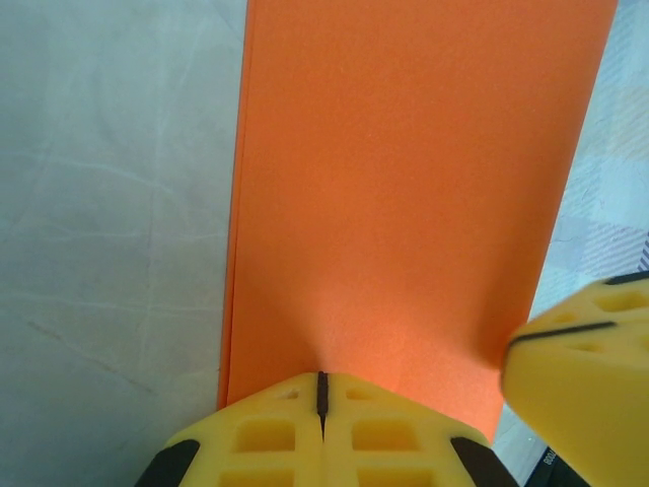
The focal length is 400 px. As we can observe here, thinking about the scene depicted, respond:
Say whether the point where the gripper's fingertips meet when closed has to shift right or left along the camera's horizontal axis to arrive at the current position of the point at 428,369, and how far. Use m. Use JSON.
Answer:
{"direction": "right", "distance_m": 0.033}

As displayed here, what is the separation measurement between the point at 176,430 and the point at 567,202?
0.203 m

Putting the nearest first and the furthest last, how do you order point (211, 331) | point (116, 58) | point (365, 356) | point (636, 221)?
point (116, 58)
point (211, 331)
point (365, 356)
point (636, 221)

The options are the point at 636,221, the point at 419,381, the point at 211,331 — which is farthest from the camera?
the point at 636,221

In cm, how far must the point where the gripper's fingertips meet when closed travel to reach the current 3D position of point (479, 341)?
7.1

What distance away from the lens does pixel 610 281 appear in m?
0.105

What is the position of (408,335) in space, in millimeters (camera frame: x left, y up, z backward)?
(-24, -25, -108)

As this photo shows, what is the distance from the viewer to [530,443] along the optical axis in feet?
0.970

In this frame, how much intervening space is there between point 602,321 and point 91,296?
0.327ft

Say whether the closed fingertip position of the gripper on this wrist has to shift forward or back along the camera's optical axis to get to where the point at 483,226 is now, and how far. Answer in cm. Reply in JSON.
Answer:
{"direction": "forward", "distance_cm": 2.3}

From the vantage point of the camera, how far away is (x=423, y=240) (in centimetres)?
10.0

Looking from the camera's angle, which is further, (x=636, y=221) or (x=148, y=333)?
(x=636, y=221)

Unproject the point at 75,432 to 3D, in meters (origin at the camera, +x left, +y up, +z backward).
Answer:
(0.035, -0.027, -0.057)

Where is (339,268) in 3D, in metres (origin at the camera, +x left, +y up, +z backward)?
(-0.004, -0.005, -0.085)

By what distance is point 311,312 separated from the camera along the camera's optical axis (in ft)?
0.273

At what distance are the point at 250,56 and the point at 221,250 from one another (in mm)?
31

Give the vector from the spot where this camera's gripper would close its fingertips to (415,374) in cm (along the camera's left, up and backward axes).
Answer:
(-2.8, -0.3, -2.5)

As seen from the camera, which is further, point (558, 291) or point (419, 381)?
point (558, 291)

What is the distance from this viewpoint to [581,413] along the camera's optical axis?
0.077 m

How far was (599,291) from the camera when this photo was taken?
101 millimetres

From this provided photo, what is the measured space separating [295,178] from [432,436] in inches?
1.93

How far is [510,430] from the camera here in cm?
24.0

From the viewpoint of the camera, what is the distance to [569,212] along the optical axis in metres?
0.204

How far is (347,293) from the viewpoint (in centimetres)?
8.8

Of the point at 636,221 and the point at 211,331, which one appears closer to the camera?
the point at 211,331

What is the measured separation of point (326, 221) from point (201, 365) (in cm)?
3.5
